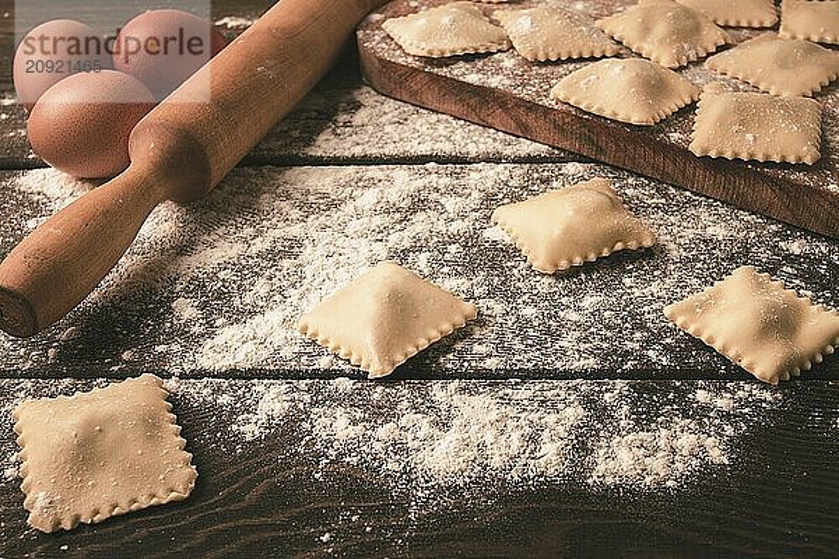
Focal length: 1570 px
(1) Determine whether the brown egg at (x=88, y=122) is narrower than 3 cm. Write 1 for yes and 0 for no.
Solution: 0
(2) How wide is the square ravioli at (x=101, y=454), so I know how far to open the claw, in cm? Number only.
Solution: 5.3
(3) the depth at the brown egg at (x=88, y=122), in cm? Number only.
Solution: 64.4
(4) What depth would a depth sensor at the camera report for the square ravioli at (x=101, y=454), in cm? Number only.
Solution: 51.8
